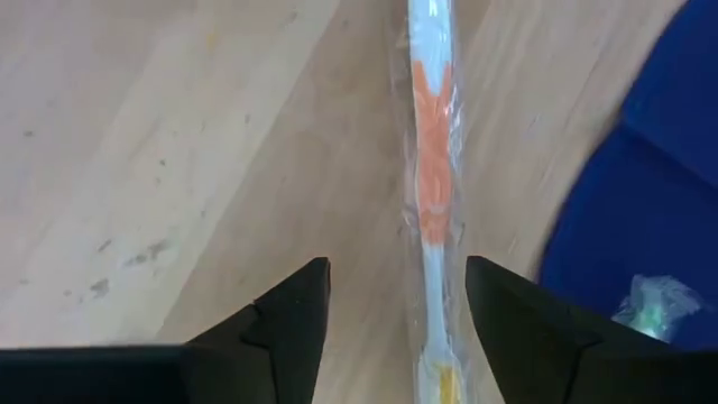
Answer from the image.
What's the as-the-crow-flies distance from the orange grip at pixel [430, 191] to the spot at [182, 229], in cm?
8.3 cm
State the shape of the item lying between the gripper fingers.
It is long, thin and nearly straight.
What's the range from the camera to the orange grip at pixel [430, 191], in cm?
12.5 cm
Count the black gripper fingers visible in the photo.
There are two black gripper fingers.
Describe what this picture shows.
Two black gripper fingers are positioned on either side of a long, thin white and orange item in clear plastic on a light wooden surface, with a dark blue object and a small crinkled clear item to the right.
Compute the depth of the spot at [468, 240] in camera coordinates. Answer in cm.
12.6 cm
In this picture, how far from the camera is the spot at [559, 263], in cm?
12.8 cm
